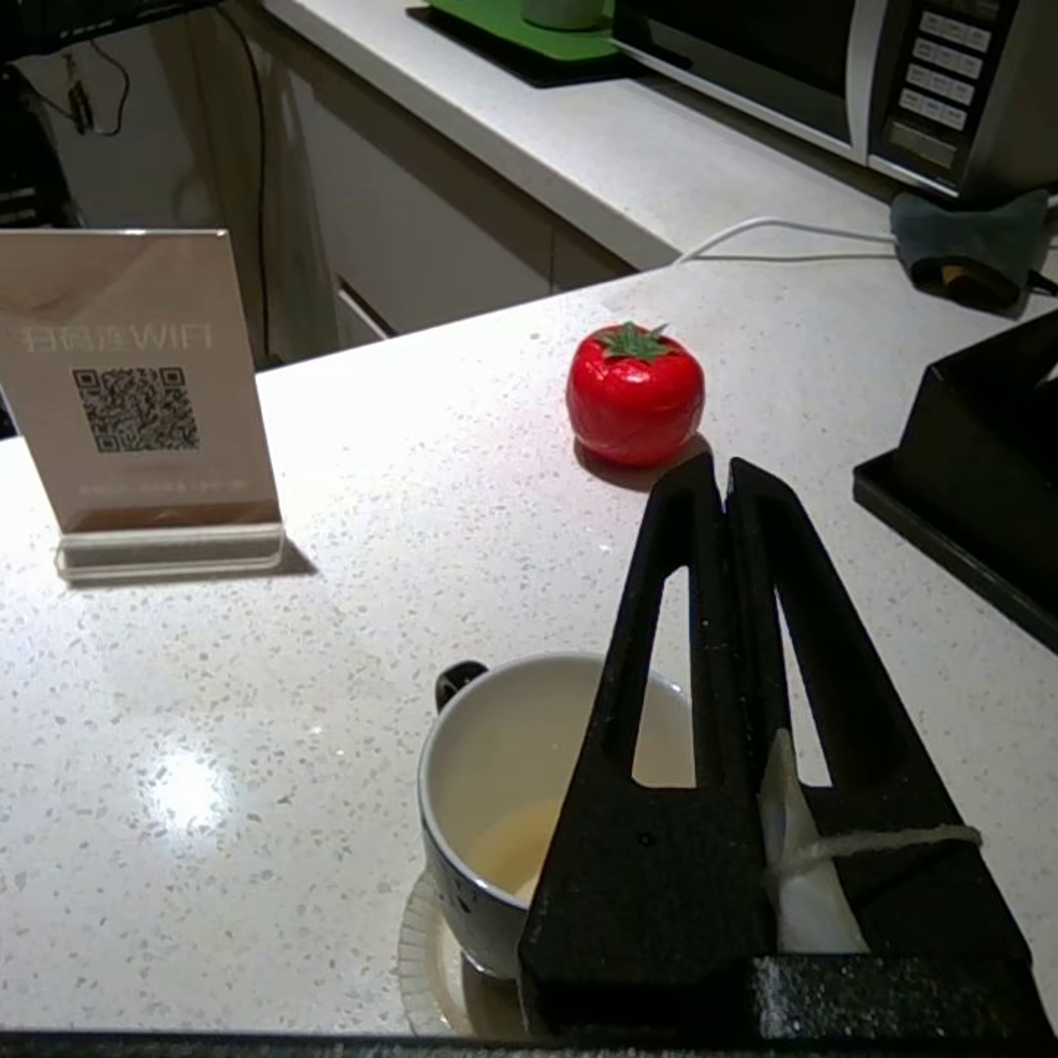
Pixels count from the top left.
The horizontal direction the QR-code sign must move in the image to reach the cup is right.
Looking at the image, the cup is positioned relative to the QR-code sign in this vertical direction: down.
